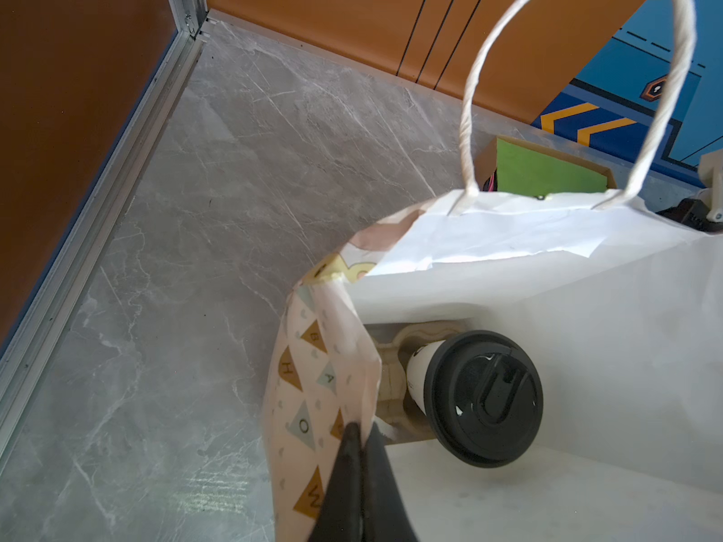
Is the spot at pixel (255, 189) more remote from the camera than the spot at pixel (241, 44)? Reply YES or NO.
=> NO
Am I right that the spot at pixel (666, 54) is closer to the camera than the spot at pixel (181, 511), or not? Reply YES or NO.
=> NO
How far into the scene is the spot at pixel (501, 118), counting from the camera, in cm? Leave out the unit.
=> 54.4
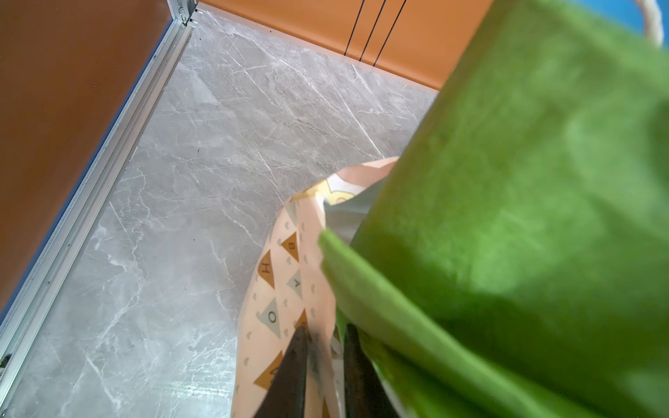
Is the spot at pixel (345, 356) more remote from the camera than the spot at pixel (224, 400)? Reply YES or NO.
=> NO
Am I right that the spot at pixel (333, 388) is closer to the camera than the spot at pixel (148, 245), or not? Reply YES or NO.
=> YES
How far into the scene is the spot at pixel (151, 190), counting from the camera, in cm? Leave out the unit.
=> 31.4
